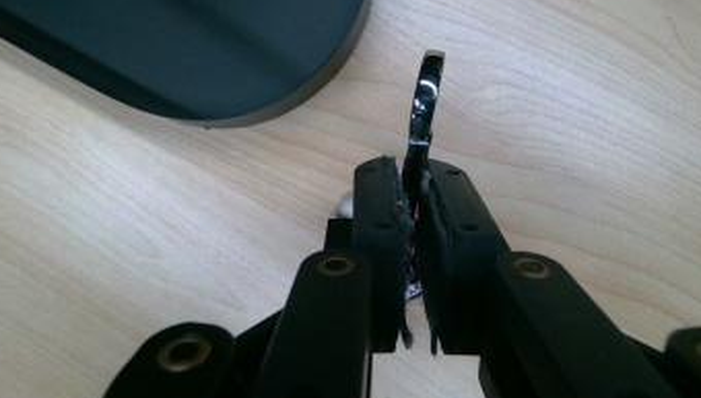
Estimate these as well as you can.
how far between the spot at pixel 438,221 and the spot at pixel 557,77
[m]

0.167 metres.

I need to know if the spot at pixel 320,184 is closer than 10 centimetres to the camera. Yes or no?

No.

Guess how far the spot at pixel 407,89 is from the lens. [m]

0.219 metres.

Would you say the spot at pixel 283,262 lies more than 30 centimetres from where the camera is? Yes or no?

No.

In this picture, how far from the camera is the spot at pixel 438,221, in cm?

8.7 centimetres.

